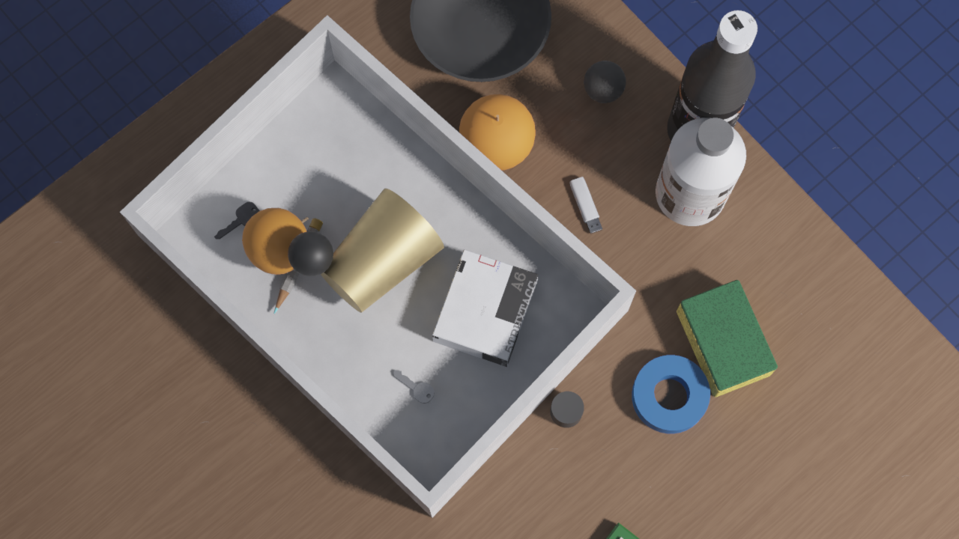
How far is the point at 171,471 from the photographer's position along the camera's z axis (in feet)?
4.45

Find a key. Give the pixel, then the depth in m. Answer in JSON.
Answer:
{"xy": [241, 218], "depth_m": 1.409}

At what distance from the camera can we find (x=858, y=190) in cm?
219.2

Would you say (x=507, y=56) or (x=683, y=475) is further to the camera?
(x=507, y=56)

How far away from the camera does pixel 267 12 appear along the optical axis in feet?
7.43

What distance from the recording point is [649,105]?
1446 mm

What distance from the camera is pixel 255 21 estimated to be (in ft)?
7.42

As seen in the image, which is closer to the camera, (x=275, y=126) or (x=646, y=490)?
(x=646, y=490)

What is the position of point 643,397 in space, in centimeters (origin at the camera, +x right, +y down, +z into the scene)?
(14.7, 11.5, 135.3)

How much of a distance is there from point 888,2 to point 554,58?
0.99m

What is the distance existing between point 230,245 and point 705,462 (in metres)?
0.48

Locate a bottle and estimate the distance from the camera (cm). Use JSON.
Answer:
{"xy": [717, 75], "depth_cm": 127.0}

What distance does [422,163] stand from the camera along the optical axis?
4.683ft

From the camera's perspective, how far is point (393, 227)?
133.5cm

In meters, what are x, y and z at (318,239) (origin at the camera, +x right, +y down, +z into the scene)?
(-0.141, -0.026, 1.320)

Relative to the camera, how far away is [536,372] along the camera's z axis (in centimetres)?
137.5

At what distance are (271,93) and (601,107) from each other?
12.31 inches

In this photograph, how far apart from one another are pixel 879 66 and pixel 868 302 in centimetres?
94.0
